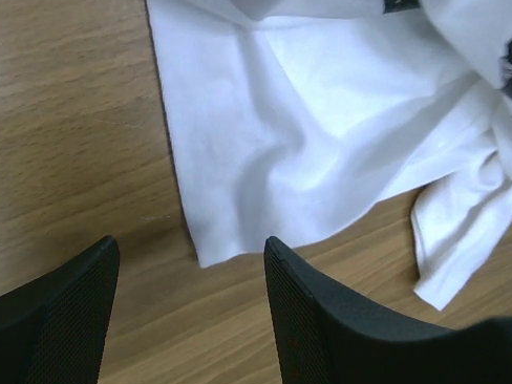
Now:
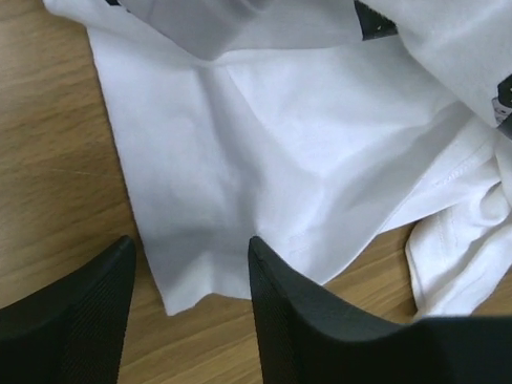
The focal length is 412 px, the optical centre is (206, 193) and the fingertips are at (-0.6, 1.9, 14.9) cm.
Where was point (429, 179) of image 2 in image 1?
[430, 148]
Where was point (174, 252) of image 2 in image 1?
[208, 206]
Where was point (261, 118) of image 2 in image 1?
[292, 81]
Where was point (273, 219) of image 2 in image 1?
[297, 177]
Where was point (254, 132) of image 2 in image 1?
[285, 94]
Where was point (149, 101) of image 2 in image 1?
[195, 60]
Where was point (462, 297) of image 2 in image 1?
[461, 262]
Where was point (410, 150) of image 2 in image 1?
[414, 121]
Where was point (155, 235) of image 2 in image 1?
[193, 188]
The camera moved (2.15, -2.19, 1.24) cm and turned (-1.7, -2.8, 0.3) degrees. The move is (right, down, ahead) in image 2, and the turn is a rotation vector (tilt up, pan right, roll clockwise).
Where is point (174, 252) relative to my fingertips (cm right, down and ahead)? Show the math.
Same point in image 1: (208, 206)
Lens distortion: small
Without the rotation = (208, 206) rotated by (1.7, 2.8, -0.3) degrees = (228, 194)
Parallax in y = 194 - 252 = -58 px
Pixels from centre = 194 - 193 = 1 px
Depth = (focal length × move down - pixels from centre × move ahead) / parallax = (412 × (-2.19) - 1 × 1.24) / (-58) = (-902.28 - 1.24) / (-58) = -903.52 / (-58) = 15.6 cm
Right of the camera = (x - centre x) × depth / focal length = (174 - 206) × 15.6 / 412 = -1.2 cm
Down from the camera = (y - centre y) × depth / focal length = (252 - 193) × 15.6 / 412 = 2.2 cm
Offset = (right, down, depth) - fingertips = (-1.2, 2.2, 15.6) - (-0.6, 1.9, 14.9) = (-0.6, 0.3, 0.7) cm
Is that point where the fingertips would close? yes
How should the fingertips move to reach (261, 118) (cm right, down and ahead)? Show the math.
Same point in image 1: (292, 81)
Lens distortion: small
Without the rotation = (292, 81) rotated by (1.7, 2.8, -0.3) degrees = (313, 66)
Parallax in x = 313 - 261 = 52 px
Pixels from centre = 313 - 206 = 107 px
Depth = (focal length × move right - pixels from centre × move ahead) / parallax = (412 × 2.15 - 107 × 1.24) / 52 = (885.8 - 132.68) / 52 = 753.12 / 52 = 14.5 cm
Right of the camera = (x - centre x) × depth / focal length = (261 - 206) × 14.5 / 412 = 1.9 cm
Down from the camera = (y - centre y) × depth / focal length = (118 - 193) × 14.5 / 412 = -2.6 cm
Offset = (right, down, depth) - fingertips = (1.9, -2.6, 14.5) - (-0.6, 1.9, 14.9) = (2.5, -4.5, -0.4) cm
Is that point where the fingertips would close? no
